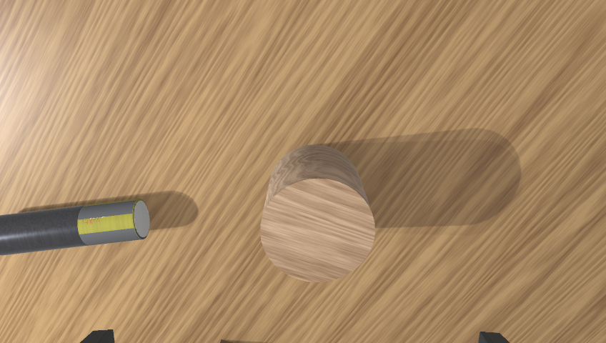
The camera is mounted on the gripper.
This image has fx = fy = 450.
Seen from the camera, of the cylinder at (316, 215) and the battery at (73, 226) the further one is the battery.
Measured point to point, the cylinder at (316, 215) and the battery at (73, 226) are 10.8 cm apart.
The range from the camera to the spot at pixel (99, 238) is 19.5 cm.
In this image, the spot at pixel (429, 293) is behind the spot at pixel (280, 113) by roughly 2.9 cm.
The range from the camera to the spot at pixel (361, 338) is 23.3 cm.
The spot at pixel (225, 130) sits 19.7 cm from the camera.
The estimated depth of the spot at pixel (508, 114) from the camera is 19.5 cm.
